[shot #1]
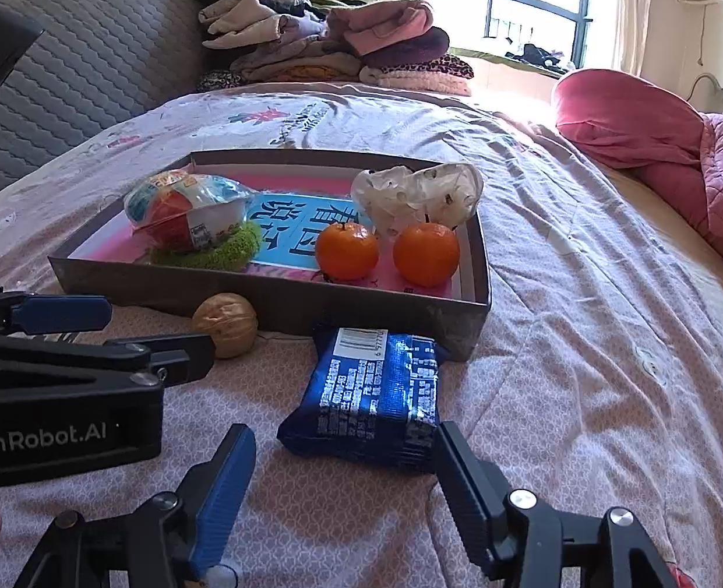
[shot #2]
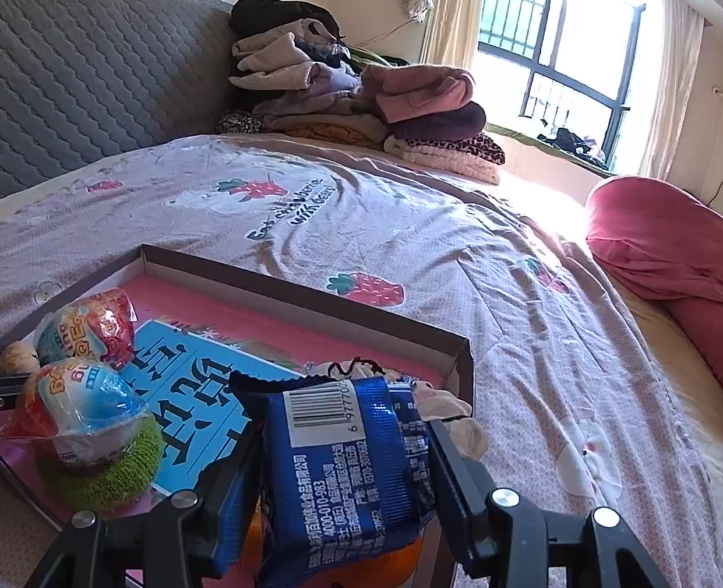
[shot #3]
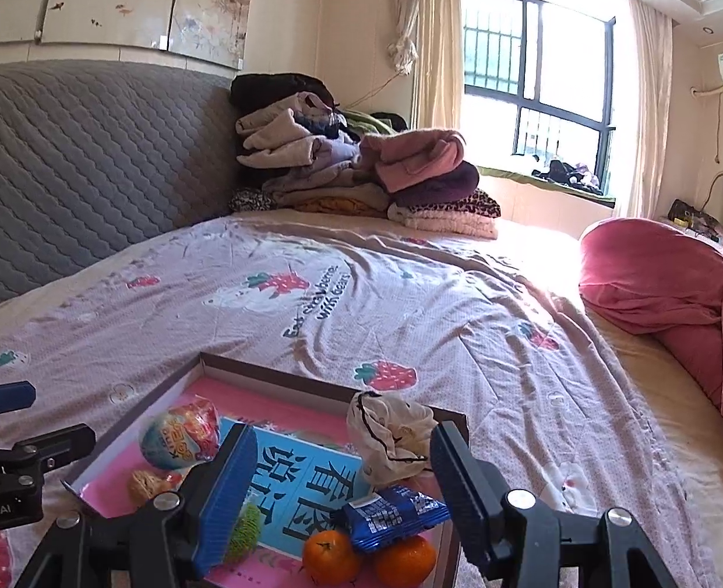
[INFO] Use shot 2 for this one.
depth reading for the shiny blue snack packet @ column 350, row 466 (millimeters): 87
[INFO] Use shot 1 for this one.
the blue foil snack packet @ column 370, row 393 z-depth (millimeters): 129
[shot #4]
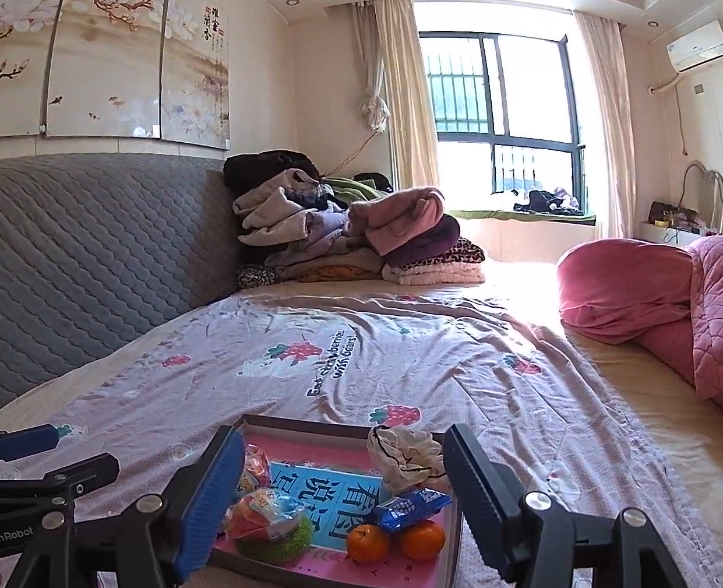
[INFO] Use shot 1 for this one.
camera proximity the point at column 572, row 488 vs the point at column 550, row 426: point at column 572, row 488
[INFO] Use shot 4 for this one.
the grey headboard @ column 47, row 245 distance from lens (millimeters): 624
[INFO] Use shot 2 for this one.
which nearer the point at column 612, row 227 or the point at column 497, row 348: point at column 497, row 348
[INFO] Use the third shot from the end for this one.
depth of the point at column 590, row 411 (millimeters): 243
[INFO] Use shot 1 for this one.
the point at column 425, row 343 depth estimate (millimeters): 152
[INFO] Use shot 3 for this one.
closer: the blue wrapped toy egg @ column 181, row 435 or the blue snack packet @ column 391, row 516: blue snack packet
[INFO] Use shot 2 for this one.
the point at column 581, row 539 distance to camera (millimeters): 57
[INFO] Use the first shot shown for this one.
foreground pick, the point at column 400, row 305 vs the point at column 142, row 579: point at column 142, row 579
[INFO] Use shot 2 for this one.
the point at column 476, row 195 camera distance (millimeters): 680
